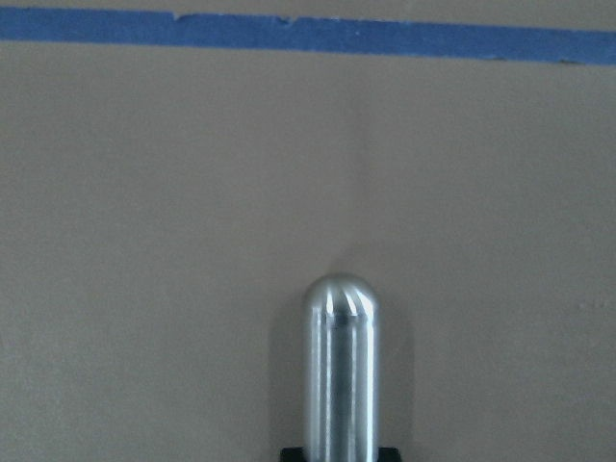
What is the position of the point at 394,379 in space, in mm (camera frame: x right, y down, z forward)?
(30, 51, 156)

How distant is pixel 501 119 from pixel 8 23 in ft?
0.506

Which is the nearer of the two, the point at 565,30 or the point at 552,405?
the point at 565,30

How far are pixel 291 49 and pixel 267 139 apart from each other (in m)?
0.028

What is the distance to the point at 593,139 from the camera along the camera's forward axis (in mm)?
142

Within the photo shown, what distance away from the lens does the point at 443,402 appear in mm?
158

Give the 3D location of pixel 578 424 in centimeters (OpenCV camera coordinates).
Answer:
(9.8, 6.9, 16.1)

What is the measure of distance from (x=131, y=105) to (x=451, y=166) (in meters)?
0.102

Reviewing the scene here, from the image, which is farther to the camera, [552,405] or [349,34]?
[552,405]

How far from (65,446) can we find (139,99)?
0.125 metres

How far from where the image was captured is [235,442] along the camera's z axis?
0.160 metres

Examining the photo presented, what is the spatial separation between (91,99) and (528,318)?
159 millimetres

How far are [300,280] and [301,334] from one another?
0.019 metres

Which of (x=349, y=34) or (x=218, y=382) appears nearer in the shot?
(x=349, y=34)

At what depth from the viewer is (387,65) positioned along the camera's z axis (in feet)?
0.451

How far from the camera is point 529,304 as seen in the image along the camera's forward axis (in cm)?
15.2

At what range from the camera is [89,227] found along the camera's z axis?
146 millimetres

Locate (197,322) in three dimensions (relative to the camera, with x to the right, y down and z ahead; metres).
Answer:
(-0.038, 0.030, 0.152)

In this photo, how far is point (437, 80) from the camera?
5.44 inches

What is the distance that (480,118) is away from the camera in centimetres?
14.0

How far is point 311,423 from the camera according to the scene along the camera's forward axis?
15.0cm
